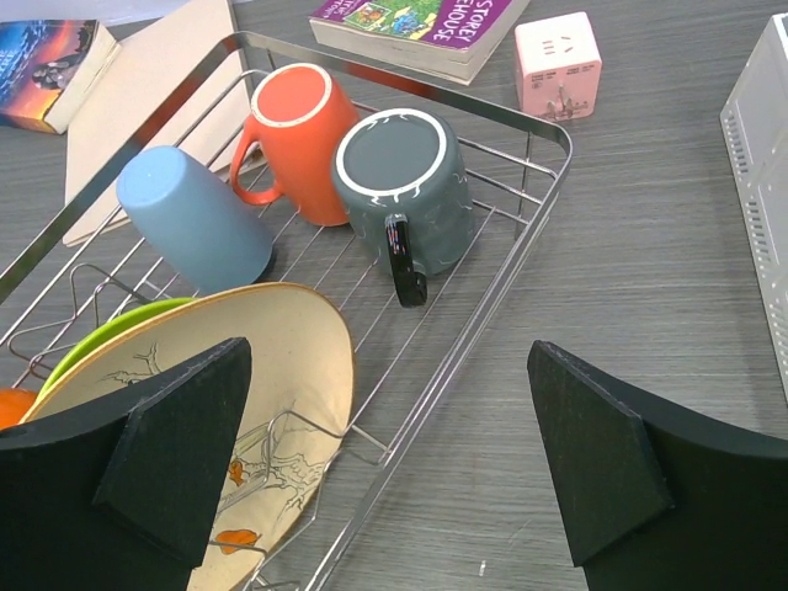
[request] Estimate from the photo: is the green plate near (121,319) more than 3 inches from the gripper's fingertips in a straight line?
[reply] yes
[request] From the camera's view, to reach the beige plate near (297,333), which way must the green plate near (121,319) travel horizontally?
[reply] right
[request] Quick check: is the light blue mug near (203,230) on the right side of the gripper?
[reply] no
